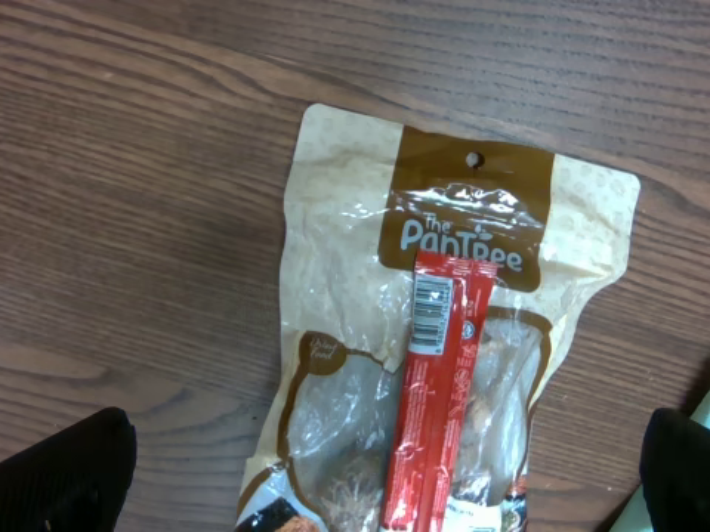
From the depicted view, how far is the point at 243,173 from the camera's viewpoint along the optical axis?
0.223m

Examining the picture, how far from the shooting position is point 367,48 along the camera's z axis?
0.684 ft

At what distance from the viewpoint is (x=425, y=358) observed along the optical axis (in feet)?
0.650

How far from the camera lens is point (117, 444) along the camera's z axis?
92 mm

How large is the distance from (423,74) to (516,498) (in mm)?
203

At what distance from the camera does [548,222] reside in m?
0.203

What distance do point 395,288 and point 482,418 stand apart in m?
0.074

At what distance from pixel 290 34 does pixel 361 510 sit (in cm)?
21.4

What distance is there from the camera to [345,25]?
207mm

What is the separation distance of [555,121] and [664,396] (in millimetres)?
148

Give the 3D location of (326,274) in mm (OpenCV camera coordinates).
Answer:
(-12, 4, 208)

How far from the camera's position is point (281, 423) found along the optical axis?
224mm

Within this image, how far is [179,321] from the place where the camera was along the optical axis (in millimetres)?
239

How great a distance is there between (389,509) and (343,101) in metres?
0.181

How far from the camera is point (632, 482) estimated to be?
243 millimetres

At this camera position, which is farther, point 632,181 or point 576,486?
point 576,486

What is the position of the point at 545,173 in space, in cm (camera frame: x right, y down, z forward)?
(8.4, -4.1, 20.7)

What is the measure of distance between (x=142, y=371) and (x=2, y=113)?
0.135 metres

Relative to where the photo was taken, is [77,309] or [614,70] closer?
[614,70]

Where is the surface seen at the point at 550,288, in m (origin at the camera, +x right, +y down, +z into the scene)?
(0.083, 0.010, 0.198)
